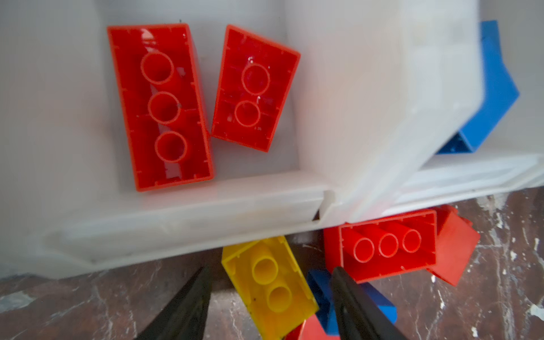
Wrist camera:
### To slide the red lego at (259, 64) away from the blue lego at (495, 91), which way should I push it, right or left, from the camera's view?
Left.

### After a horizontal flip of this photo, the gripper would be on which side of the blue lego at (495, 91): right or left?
Right.

